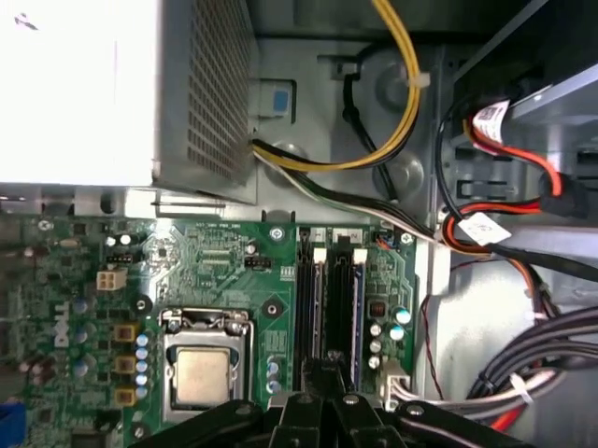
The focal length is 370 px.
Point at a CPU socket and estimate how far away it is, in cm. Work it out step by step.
Position in the image: (208, 341)
Endpoints: (163, 365), (252, 365)
Apparent size = 252 − 163 = 89 px
Physical size ≈ 5.0 cm
Distance = focal length × physical size / apparent size = 370 × 5.0 / 89 = 20.8 cm
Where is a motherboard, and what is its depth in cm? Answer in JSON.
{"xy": [140, 324], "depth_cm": 21.1}
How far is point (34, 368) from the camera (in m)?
0.20
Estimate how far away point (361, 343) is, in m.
0.19
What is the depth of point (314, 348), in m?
0.20
